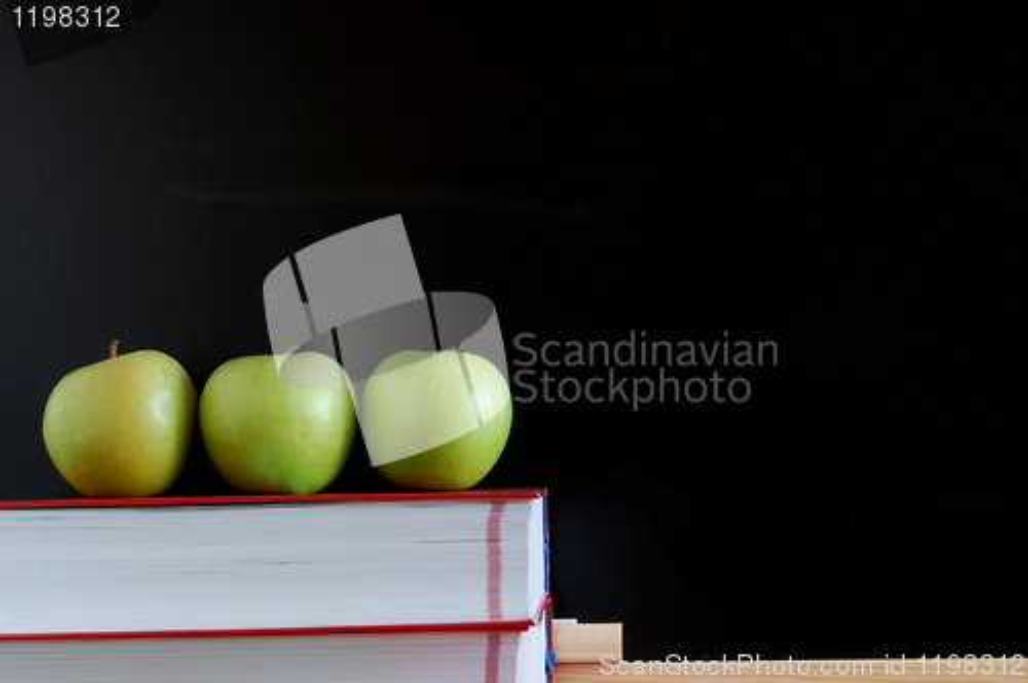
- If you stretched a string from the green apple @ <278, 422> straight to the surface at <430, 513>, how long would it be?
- ~8.5 centimetres
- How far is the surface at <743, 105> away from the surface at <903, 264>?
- ~12.1 centimetres
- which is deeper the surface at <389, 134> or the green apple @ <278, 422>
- the surface at <389, 134>
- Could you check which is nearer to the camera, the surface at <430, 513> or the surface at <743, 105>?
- the surface at <430, 513>
